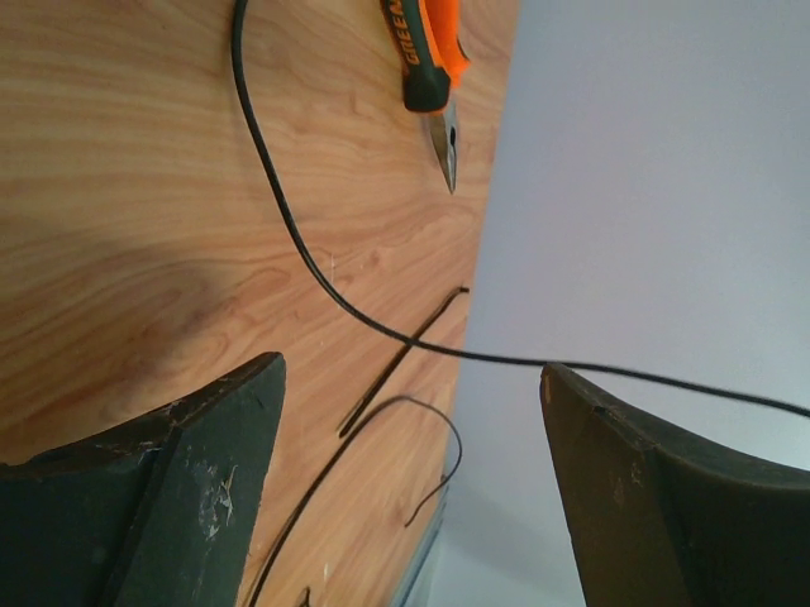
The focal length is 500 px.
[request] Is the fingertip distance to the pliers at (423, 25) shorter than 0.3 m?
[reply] yes
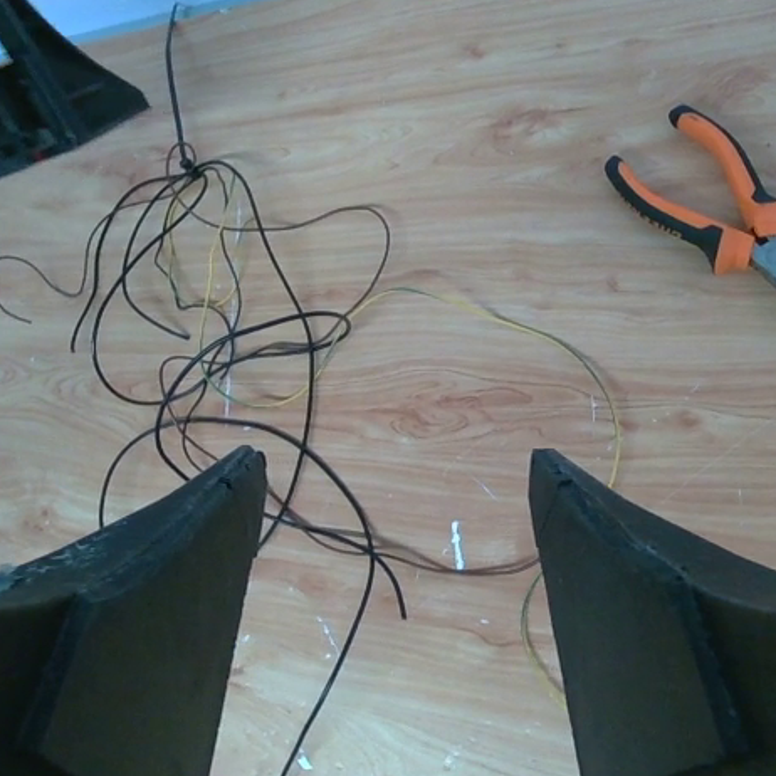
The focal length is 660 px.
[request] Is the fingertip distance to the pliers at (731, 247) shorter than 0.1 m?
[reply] no
